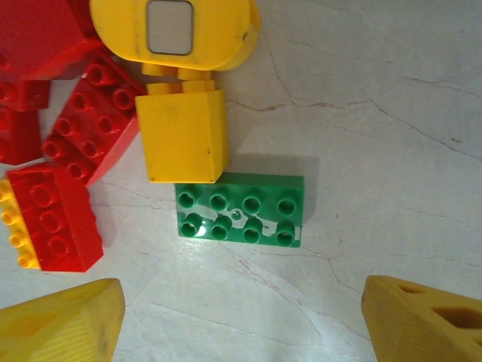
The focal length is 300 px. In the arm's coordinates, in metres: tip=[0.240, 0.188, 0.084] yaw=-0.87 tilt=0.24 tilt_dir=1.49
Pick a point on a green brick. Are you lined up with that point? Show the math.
Green brick: at (239, 210)
Going straight down, the gripper lands at: (259, 224)
Offset right in the picture ≈ -0.010 m
Offset up in the picture ≈ 0.006 m
Picture right, in the arm's axes = (cos(yaw), sin(yaw)) = (cos(-0.87), sin(-0.87)) = (0.645, -0.764)
Picture up, in the arm's axes = (-sin(yaw), cos(yaw)) = (0.764, 0.645)
Move = offset right × picture right + offset up × picture up = -0.010 × (0.645, -0.764) + 0.006 × (0.764, 0.645) = (-0.002, 0.012) m
Goal = tip + move = (0.240, 0.188) + (-0.002, 0.012) = (0.238, 0.200) m
Distance to move = √((-0.002)² + 0.012²) = 0.012 m
Lined up (within 0.02 m)? 0.012 < 0.02, so yes
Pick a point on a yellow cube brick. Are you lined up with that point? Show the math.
Yellow cube brick: at (182, 136)
Going straight down, the gripper lands at: (259, 224)
Offset right in the picture ≈ -0.031 m
Offset up in the picture ≈ 0.043 m
Picture right, in the arm's axes = (cos(yaw), sin(yaw)) = (cos(-0.87), sin(-0.87)) = (0.645, -0.764)
Picture up, in the arm's axes = (-sin(yaw), cos(yaw)) = (0.764, 0.645)
Move = offset right × picture right + offset up × picture up = -0.031 × (0.645, -0.764) + 0.043 × (0.764, 0.645) = (0.013, 0.051) m
Goal = tip + move = (0.240, 0.188) + (0.013, 0.051) = (0.253, 0.239) m
Distance to move = √(0.013² + 0.051²) = 0.053 m
Lined up (within 0.02 m)? 0.053 ≥ 0.02, so no
